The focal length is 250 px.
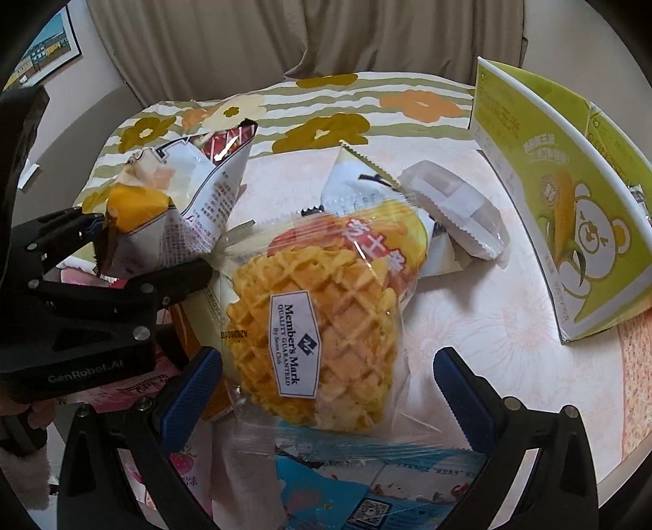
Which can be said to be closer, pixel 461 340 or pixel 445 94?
pixel 461 340

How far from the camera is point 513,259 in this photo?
0.17 m

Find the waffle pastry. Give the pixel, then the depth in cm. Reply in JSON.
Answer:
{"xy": [318, 338], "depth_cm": 8.9}

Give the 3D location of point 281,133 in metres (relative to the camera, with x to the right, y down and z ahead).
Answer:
(-0.137, -0.441, 0.662)

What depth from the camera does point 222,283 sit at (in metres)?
0.14

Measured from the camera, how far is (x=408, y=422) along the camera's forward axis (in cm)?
13.3

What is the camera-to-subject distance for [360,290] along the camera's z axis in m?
0.09

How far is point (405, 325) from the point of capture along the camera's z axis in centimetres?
16.4

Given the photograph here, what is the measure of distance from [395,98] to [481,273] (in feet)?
2.79

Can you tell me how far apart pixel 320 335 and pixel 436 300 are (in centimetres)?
11.5

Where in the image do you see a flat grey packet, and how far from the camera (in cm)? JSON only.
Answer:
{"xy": [452, 208], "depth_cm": 11.9}

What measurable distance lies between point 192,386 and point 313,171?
242 millimetres

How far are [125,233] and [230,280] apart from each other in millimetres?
67

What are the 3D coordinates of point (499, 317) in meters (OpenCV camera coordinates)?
(0.130, 0.029, 0.154)

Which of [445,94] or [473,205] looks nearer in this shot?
[473,205]

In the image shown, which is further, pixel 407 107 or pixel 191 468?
pixel 407 107

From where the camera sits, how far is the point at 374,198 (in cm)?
12.3

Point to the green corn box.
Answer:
(571,228)

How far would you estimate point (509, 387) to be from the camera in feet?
0.42

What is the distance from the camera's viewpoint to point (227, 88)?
1057mm
